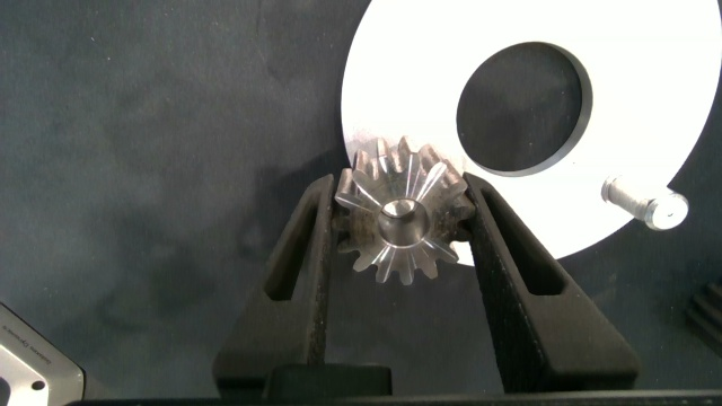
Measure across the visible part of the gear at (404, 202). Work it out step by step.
True size ≈ 4.4 cm
Edge pixels: (378, 281), (423, 146)
Size in pixels = sqrt((423 - 378)^2 + (281 - 146)^2) = 142 px
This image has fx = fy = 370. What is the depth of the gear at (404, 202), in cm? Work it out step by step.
Distance = focal length * true size / size in pixels = 370 * 4.4 / 142 = 11.5 cm
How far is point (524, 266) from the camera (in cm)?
9.0
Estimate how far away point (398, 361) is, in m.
0.198
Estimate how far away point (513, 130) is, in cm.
14.7
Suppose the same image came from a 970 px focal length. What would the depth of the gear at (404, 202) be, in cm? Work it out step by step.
Distance = focal length * true size / size in pixels = 970 * 4.4 / 142 = 30.1 cm
